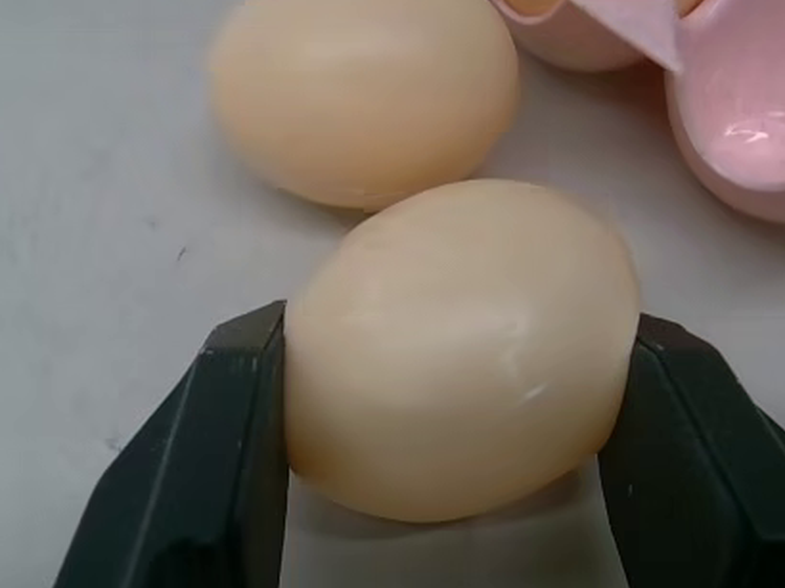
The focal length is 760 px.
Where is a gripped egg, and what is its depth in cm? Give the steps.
Pixel: (460, 349)
Edge pixels: (286, 350), (630, 350)
Span in pixels = 630 - 286 = 344 px
True span ~ 3.9 cm
Depth = focal length * true span / span in pixels = 760 * 3.9 / 344 = 8.6 cm
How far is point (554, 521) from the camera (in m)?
0.094
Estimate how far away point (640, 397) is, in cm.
8.2
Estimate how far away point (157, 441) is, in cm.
7.1
